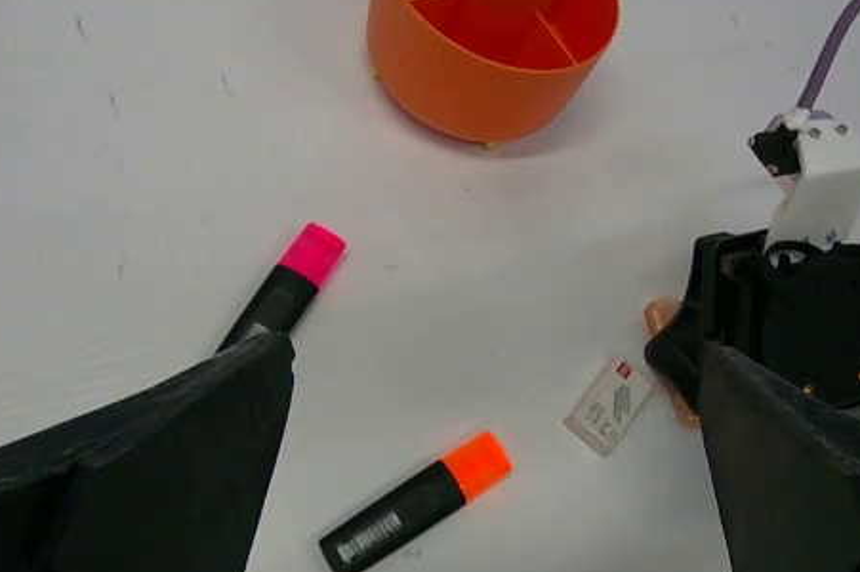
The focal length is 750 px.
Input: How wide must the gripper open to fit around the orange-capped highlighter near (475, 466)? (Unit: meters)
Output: Around 0.025 m across.
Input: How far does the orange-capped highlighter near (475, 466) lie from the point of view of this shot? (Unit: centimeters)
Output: It's 39.5 cm away.
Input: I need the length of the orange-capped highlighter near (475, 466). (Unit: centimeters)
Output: Roughly 10.5 cm at its longest.
